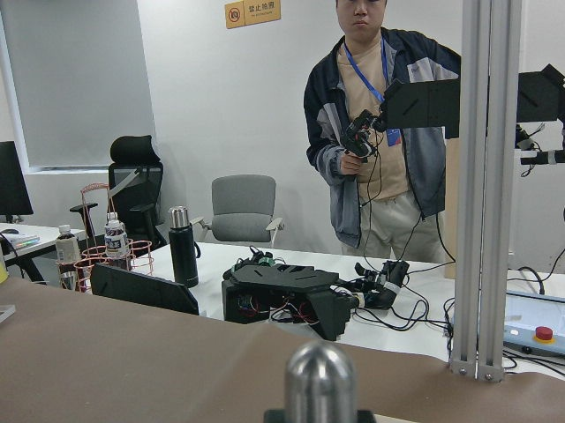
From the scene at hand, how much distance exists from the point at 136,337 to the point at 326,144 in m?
1.056

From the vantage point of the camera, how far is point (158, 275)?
52.59 inches

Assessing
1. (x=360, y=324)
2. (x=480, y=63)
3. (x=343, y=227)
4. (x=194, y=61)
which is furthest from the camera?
(x=194, y=61)

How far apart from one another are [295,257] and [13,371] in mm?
897

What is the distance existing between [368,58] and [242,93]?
150.2 cm

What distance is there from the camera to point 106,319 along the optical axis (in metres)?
0.845

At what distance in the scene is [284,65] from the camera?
262.1 centimetres

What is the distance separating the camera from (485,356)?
558 millimetres

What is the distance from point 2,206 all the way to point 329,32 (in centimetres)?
195.6

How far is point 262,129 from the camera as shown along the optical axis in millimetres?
2798

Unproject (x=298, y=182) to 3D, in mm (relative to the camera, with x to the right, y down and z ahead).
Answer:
(104, -187, 2783)

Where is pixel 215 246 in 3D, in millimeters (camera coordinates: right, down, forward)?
(-269, 144, 1620)

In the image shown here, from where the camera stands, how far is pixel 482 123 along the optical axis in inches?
19.51

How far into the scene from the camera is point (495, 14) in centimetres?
47.2

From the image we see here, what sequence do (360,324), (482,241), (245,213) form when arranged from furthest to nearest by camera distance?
1. (245,213)
2. (360,324)
3. (482,241)

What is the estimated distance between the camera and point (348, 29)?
4.494 feet

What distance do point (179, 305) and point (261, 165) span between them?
81.02 inches

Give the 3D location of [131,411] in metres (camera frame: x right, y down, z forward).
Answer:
(-0.210, 0.279, 0.564)

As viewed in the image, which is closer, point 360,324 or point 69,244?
point 360,324

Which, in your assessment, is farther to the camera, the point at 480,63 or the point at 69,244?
the point at 69,244

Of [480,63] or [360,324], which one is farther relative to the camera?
[360,324]

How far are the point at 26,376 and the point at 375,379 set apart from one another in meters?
0.557

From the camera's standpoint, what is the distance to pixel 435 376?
1.915 ft
